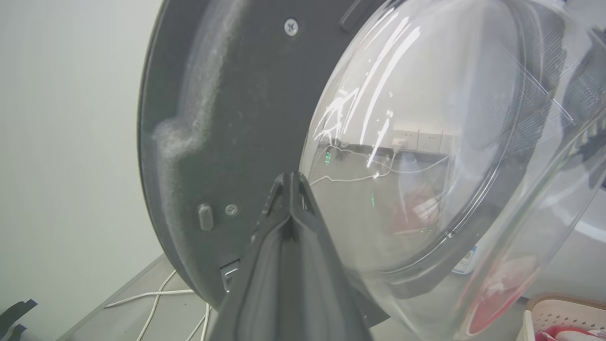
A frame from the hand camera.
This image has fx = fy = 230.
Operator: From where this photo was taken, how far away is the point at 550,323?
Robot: Somewhere near 38.7 cm.
